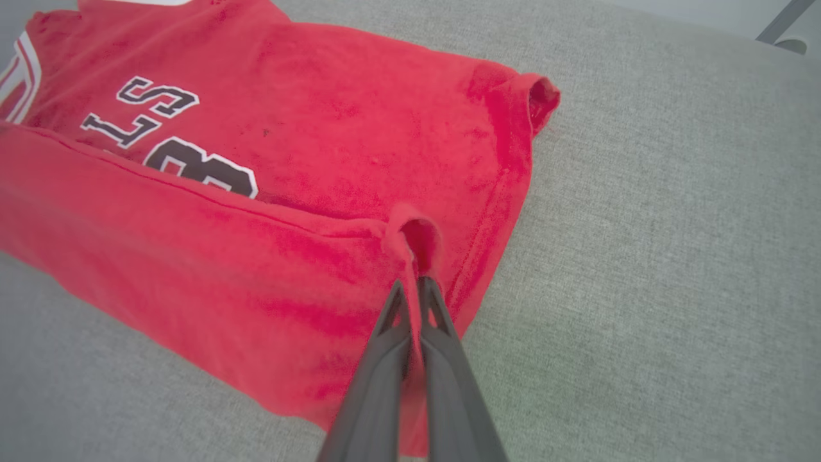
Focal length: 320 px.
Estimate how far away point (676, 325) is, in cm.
15.2
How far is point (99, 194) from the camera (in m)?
0.18
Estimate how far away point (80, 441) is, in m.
0.16
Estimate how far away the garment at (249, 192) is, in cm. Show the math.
Real size ≈ 21.2 cm
Edge pixels: (200, 366), (298, 23)
Apparent size = √((298 - 200)² + (366 - 23)²) = 357 px
Distance from the camera = focal length · real size / apparent size = 320 · 21.2 / 357 = 19.0 cm
